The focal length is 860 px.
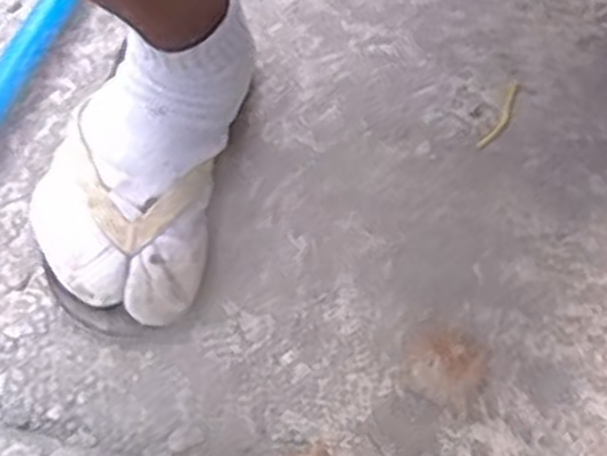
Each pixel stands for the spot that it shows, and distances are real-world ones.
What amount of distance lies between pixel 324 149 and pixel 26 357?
0.238 metres

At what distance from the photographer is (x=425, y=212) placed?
1.965ft

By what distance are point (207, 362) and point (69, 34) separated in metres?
0.300

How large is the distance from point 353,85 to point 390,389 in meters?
0.242

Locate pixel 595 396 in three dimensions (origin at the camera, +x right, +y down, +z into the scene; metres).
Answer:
(0.182, 0.105, 0.521)

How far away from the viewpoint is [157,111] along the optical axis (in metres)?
0.551

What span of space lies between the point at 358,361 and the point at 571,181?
201 millimetres

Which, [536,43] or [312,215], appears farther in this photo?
[536,43]

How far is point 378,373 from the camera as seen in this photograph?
546 mm

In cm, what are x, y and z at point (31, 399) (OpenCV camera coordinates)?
(-16.2, 10.3, 56.0)

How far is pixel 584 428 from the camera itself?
1.677ft

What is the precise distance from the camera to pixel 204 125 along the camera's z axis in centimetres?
57.0

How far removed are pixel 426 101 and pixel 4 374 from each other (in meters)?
0.340

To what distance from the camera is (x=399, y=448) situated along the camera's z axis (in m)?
0.519

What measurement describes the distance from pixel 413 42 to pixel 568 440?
0.330 meters

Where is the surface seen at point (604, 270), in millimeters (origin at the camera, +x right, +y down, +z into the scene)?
(204, 29, 564)

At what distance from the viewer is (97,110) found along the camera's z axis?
1.951ft

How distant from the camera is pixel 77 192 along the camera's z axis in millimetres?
575

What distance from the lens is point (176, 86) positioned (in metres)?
0.540
